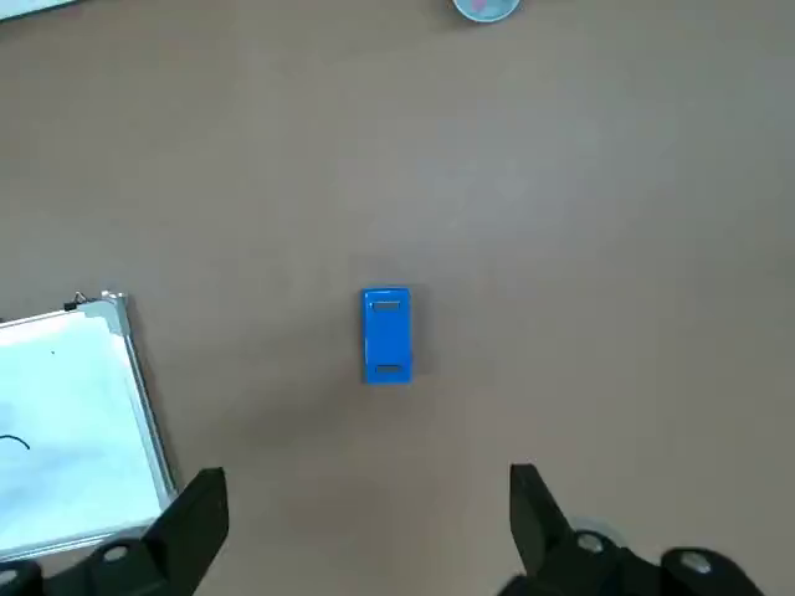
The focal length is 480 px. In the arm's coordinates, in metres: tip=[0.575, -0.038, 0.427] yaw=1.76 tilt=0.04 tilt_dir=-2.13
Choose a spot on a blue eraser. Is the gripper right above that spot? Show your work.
Blue eraser: at (385, 304)
Spot straight below the gripper: (402, 317)
Error right in the picture ≈ -0.019 m
Error up in the picture ≈ 0.015 m
Picture right, in the arm's axes = (cos(yaw), sin(yaw)) = (cos(1.76), sin(1.76)) = (-0.188, 0.982)
Picture up, in the arm's axes = (-sin(yaw), cos(yaw)) = (-0.982, -0.188)
Move = error right × picture right + error up × picture up = -0.019 × (-0.188, 0.982) + 0.015 × (-0.982, -0.188) = (-0.011, -0.021) m
New position = tip + move = (0.575, -0.038) + (-0.011, -0.021) = (0.564, -0.059) m
Length of the move = √((-0.011)² + (-0.021)²) = 0.024 m
Lined up (within 0.02 m)? 0.024 ≥ 0.02, so no
